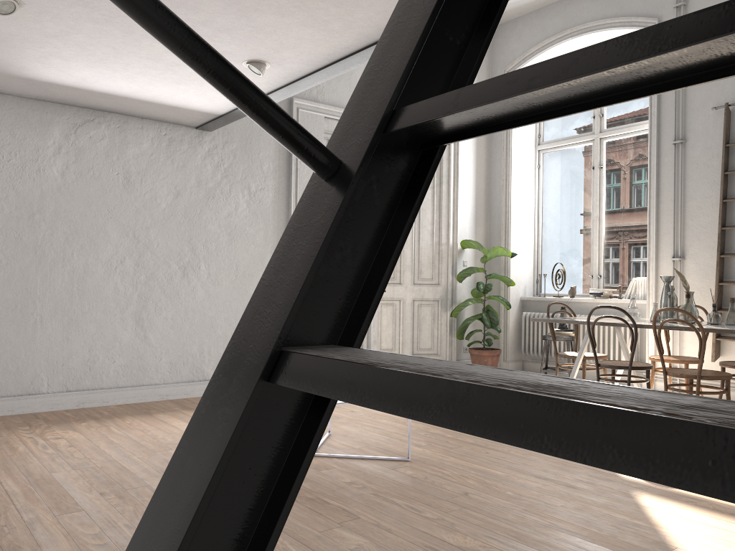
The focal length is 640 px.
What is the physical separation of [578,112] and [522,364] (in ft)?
25.9

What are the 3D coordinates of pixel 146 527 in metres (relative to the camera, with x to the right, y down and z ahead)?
(-0.18, 0.20, 0.51)

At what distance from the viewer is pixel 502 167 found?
809 centimetres

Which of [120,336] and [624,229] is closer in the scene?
[120,336]

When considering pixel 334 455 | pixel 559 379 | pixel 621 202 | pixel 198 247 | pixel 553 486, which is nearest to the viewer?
pixel 559 379

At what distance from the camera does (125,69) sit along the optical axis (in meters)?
4.28

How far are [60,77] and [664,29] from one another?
486 centimetres

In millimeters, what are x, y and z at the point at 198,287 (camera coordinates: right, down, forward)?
(-1551, 58, 5840)

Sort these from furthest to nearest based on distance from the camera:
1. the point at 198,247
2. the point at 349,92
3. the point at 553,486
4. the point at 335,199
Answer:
1. the point at 349,92
2. the point at 198,247
3. the point at 553,486
4. the point at 335,199

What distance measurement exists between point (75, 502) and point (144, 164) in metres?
3.34

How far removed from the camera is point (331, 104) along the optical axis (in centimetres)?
674

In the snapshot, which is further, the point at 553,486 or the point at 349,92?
the point at 349,92

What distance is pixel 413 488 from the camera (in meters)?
3.26

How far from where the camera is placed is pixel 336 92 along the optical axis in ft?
22.3

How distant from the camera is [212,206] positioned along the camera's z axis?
5.93m

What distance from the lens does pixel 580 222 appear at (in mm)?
7766

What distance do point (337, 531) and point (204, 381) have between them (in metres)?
3.48

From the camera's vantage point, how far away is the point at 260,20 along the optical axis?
3.45m

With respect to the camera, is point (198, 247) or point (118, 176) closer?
point (118, 176)

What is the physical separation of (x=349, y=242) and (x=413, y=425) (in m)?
4.32

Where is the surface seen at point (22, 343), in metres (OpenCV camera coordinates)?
(-2.69, 0.49, 4.96)

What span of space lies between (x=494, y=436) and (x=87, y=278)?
5.48 m

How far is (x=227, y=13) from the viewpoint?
11.1ft
